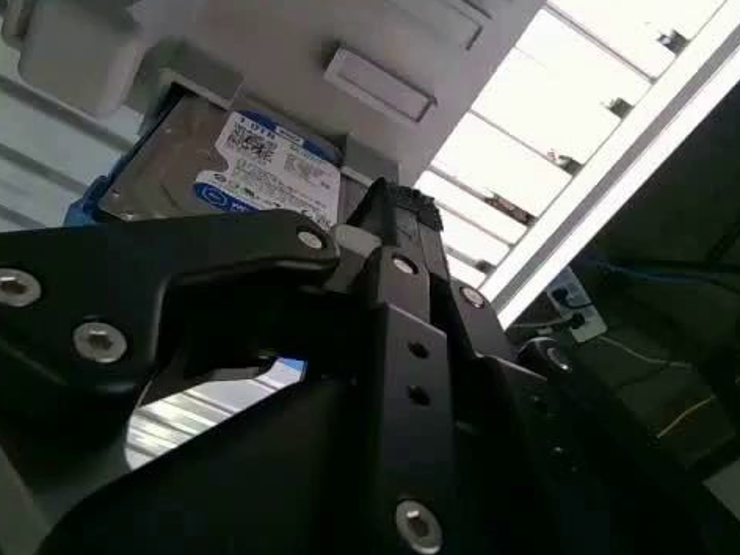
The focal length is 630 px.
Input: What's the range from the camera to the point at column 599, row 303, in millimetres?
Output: 1362 millimetres
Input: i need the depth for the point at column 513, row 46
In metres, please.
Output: 0.302 metres
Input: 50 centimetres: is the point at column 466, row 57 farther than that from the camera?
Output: no
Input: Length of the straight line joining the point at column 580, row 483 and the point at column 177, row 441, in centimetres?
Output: 43.9 centimetres
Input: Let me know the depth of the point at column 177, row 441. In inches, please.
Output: 18.6 inches
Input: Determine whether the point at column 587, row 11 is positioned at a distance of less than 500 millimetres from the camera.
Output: yes
